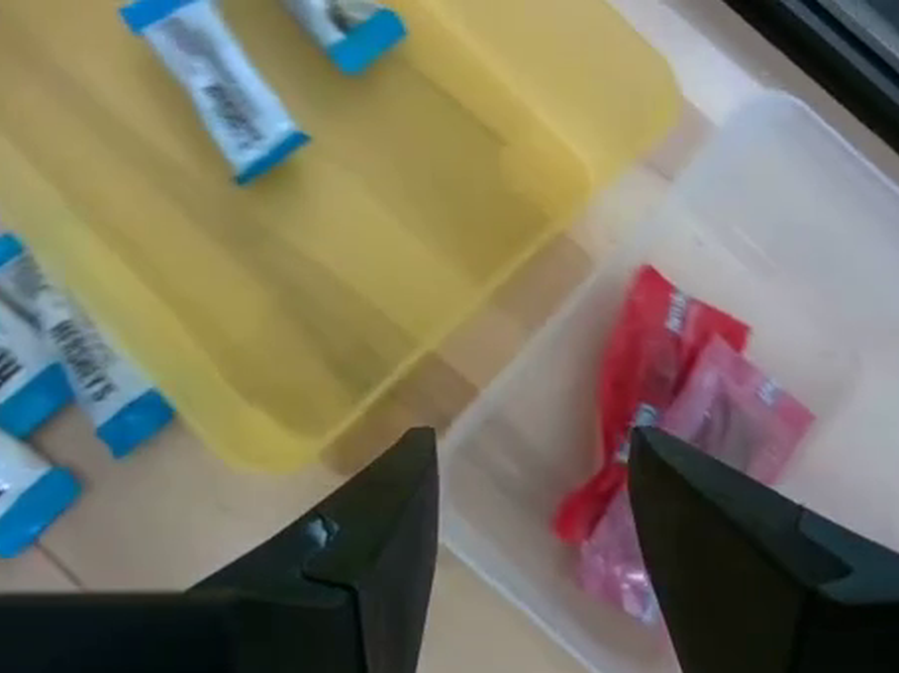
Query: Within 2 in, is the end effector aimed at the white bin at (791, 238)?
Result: No
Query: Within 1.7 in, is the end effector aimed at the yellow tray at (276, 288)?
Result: No
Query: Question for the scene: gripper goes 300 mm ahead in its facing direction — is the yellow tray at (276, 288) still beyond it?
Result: No
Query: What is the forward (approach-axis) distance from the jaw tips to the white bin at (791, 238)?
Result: Roughly 0.182 m
